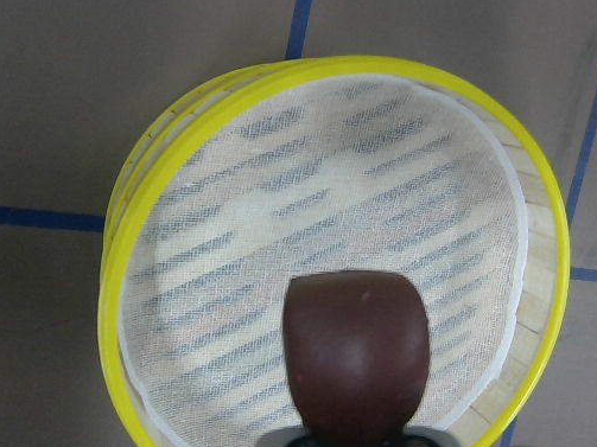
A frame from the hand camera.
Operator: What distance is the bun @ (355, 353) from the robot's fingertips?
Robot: I estimate 42 millimeters.
